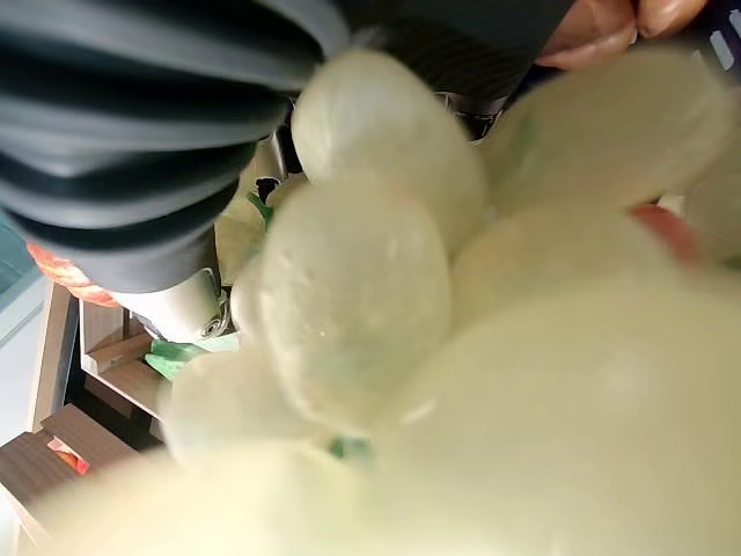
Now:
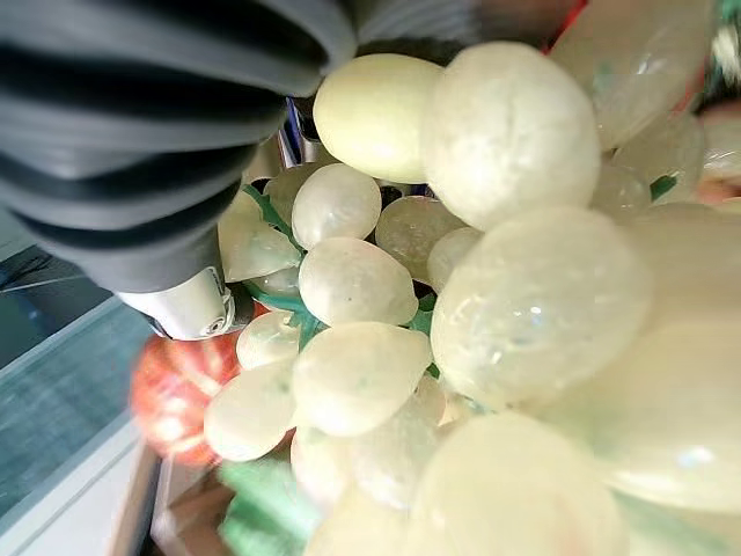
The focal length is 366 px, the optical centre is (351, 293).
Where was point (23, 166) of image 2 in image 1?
on the gripper
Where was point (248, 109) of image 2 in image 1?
on the gripper
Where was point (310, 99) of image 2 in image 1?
on the gripper
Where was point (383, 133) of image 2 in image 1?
out of view
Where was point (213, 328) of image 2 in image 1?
on the gripper
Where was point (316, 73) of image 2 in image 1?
on the gripper
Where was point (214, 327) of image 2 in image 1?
on the gripper
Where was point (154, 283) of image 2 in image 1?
on the gripper
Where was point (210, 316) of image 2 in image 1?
on the gripper
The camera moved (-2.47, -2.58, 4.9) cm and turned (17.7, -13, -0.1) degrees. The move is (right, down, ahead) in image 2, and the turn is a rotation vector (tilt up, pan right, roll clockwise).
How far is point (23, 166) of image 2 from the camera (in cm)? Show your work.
Same point in image 1: it moves with the camera, so can't triangulate
Estimated depth ≈ 5.0 cm
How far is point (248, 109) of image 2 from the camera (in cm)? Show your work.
Same point in image 1: it moves with the camera, so can't triangulate
Estimated depth ≈ 5.5 cm
